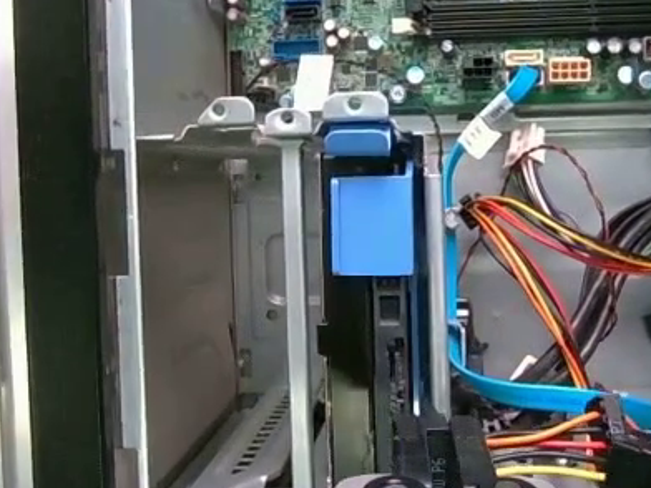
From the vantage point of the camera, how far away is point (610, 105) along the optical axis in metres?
0.29

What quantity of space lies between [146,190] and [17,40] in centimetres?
7.8

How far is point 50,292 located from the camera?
17.1 cm

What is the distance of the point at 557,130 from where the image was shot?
30.4 cm

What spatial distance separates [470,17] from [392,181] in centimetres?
15.7

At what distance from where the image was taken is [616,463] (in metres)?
0.13

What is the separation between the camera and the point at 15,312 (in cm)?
37.0

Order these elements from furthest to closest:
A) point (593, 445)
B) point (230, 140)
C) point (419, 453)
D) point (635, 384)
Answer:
point (635, 384) > point (230, 140) > point (593, 445) > point (419, 453)

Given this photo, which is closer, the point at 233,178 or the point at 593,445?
the point at 593,445

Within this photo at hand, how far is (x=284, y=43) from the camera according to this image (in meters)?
0.31

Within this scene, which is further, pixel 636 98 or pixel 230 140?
pixel 636 98

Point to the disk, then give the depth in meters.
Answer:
[359,334], 0.181 meters

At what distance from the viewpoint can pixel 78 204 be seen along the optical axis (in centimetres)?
16.8

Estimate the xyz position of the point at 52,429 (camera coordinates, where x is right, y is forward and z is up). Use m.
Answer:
(-0.067, 0.174, -0.045)

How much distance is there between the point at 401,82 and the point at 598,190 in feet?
0.36

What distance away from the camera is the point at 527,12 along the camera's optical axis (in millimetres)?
287

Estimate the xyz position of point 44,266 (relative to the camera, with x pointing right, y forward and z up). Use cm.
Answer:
(-6.9, 17.1, -0.5)

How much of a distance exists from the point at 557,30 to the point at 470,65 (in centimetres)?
4.3
